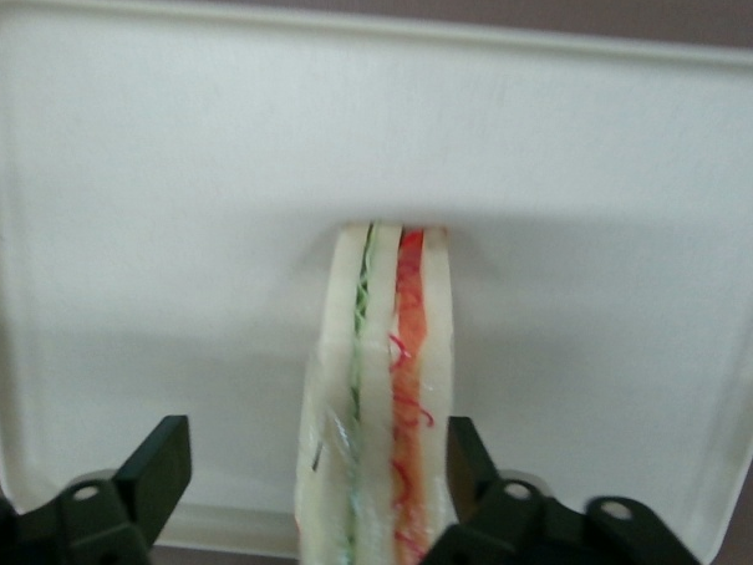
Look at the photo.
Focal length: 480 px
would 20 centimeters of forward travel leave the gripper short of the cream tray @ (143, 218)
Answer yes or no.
No.
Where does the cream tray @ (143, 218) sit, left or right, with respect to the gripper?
Left.
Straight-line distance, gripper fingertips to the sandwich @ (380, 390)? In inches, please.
~0.9 inches.
